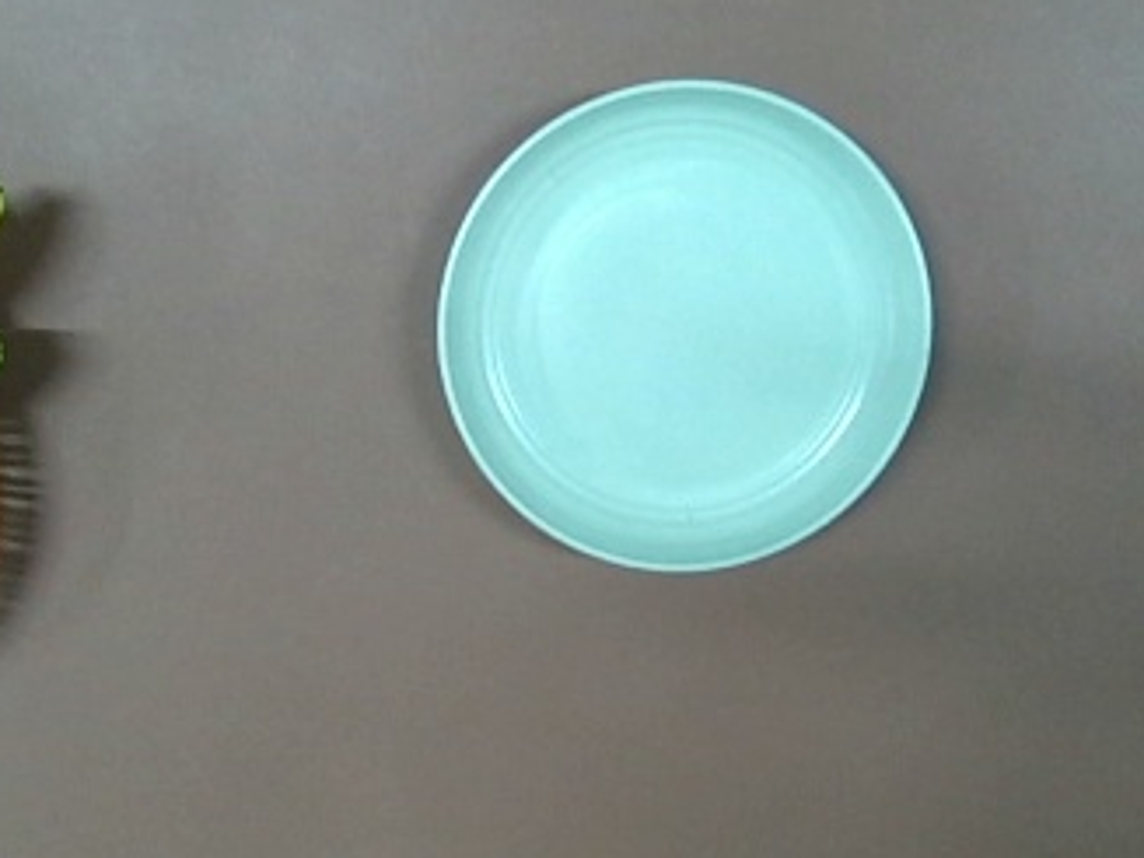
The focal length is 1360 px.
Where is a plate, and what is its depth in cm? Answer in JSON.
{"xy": [687, 323], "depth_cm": 56.6}
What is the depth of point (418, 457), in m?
0.589
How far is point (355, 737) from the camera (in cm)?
61.8
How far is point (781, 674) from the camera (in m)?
0.601
